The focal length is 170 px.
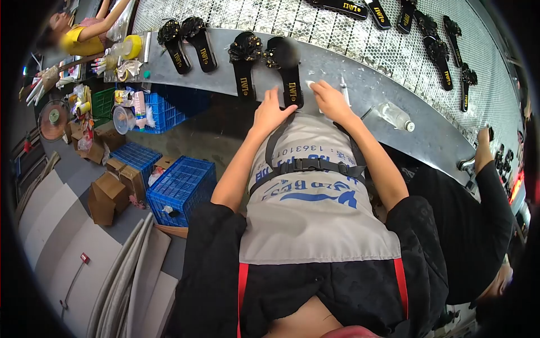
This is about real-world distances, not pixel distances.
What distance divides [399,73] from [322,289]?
704mm

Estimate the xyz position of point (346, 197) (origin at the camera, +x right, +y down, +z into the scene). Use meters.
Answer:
(0.118, 0.058, 0.259)

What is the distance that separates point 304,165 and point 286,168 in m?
0.04

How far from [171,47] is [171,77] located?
0.442 feet

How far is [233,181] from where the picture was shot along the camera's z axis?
1.305 ft

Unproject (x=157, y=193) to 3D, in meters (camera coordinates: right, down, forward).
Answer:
(-0.957, 0.265, 1.170)

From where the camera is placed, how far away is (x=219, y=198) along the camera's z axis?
37.9 cm

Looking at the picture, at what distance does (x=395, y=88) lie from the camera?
463mm

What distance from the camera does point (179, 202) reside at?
117.6 centimetres

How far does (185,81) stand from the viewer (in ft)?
1.86

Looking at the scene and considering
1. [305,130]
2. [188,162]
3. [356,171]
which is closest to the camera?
[356,171]

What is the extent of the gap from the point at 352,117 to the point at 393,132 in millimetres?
297

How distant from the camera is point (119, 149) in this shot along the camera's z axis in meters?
1.58

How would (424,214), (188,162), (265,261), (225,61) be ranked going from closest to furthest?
(265,261)
(424,214)
(225,61)
(188,162)

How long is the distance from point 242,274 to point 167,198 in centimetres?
131.0

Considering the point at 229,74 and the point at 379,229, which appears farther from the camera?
the point at 229,74

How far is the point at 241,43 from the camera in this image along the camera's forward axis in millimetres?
435

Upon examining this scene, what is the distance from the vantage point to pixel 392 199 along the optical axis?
0.33 m

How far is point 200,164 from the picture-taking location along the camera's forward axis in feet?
5.47

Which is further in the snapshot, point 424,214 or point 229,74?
point 229,74

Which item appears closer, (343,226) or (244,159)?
(343,226)

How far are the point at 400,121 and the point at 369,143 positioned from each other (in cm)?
16.1

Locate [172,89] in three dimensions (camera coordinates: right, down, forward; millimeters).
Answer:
(-1229, -882, 1721)
